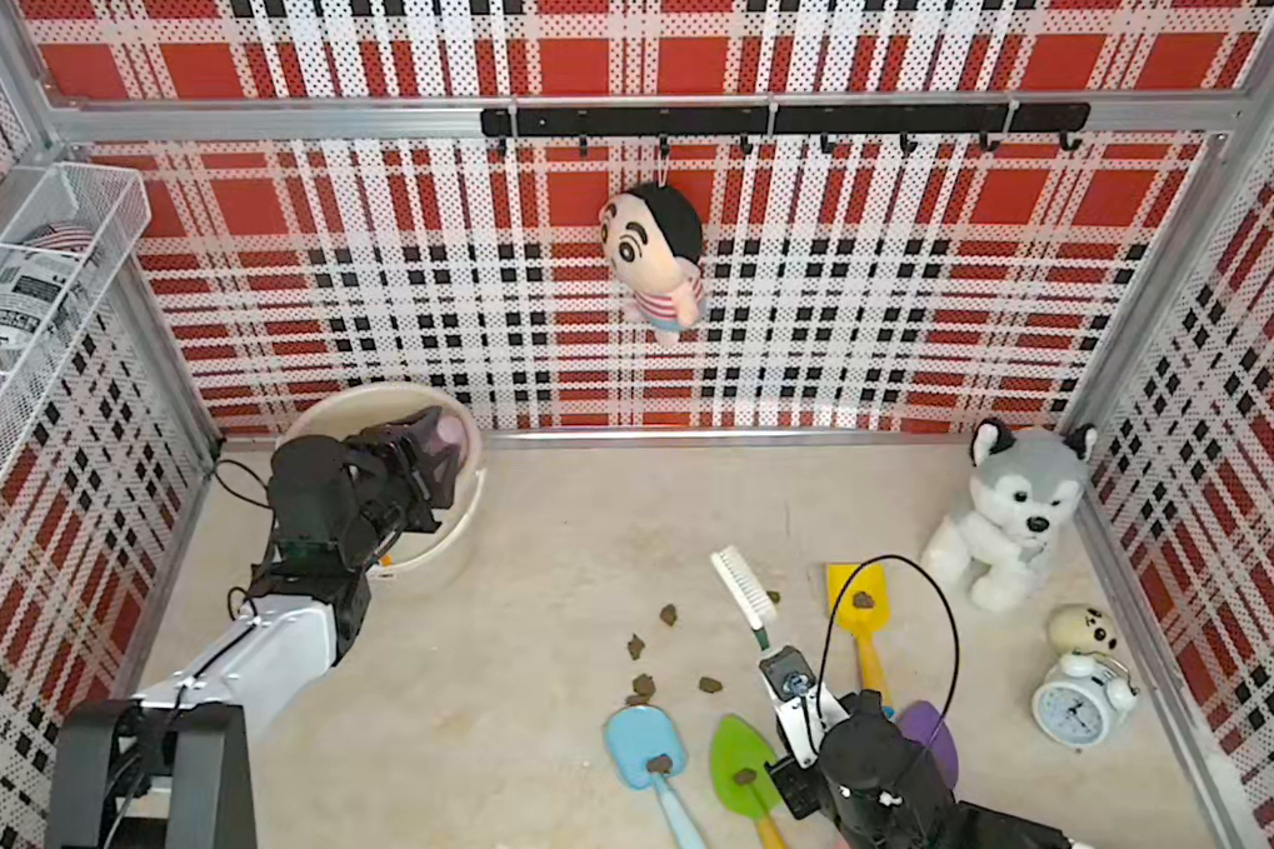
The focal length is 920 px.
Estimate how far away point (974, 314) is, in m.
1.144
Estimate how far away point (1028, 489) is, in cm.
93.0
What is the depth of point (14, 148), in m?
0.891
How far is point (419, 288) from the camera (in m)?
1.109
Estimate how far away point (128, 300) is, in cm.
105.3
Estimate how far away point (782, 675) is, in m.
0.675
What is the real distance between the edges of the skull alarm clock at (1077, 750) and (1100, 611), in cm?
16.2
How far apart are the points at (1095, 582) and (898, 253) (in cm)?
46.0
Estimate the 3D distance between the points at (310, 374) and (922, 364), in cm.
80.8
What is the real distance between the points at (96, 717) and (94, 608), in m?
0.610
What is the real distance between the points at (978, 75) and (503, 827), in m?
0.877
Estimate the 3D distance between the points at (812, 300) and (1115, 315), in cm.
37.3
